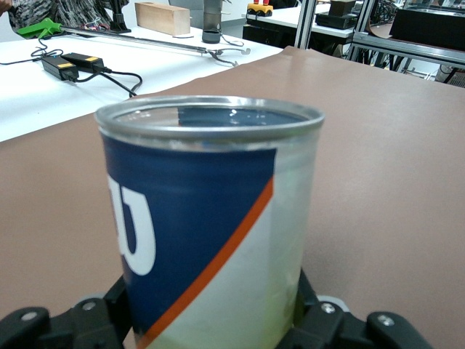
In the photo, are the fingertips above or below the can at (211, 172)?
Below

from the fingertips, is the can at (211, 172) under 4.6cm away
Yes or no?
No

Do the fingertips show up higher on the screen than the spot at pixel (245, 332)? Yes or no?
Yes

